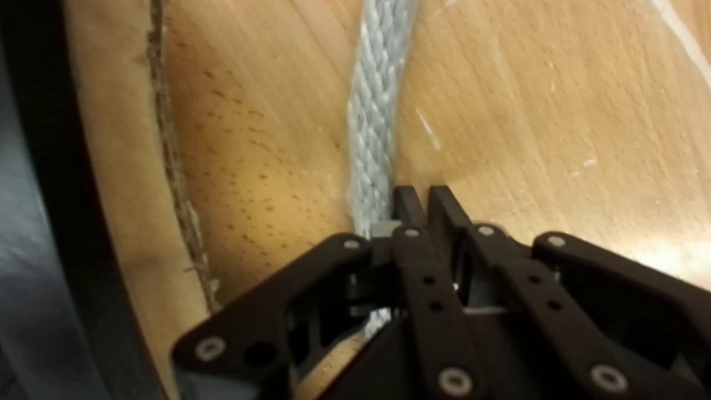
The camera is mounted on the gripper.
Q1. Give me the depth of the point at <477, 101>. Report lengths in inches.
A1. It's roughly 5.9 inches from the lens.

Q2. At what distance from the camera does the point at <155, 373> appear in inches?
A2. I'd say 5.1 inches.

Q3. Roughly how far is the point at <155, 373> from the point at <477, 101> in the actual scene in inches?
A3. Around 5.7 inches.

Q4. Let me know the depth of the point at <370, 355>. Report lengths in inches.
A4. Maybe 3.3 inches.

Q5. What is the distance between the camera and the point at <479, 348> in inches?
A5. Roughly 3.3 inches.

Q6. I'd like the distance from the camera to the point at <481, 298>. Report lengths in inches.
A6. 4.5 inches from the camera.

